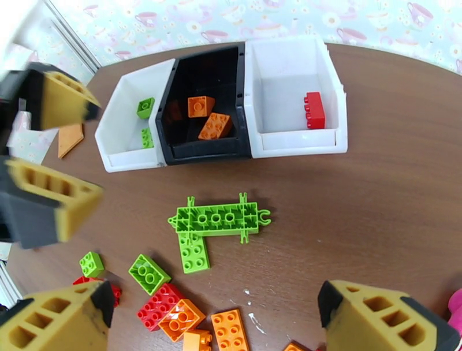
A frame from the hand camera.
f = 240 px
**Question:** In the frame, which way do you look from the small green cube located at (145, 106) to find the small green brick located at (145, 271): down or up?
(A) up
(B) down
**Answer:** (B) down

**Question:** Please indicate whether the red block located at (167, 297) is to the left or right of the robot's gripper in the image.
(A) right
(B) left
**Answer:** (B) left

**Question:** in the picture, is the small green cube located at (145, 106) down or up relative to the red block located at (167, 297)?
(A) up
(B) down
**Answer:** (A) up

**Question:** gripper needs to avoid the small green cube located at (145, 106) — move left or right?
(A) left
(B) right
**Answer:** (B) right

**Question:** Moving left or right — which one takes the gripper away from the small green brick located at (145, 271)?
(A) left
(B) right
**Answer:** (B) right

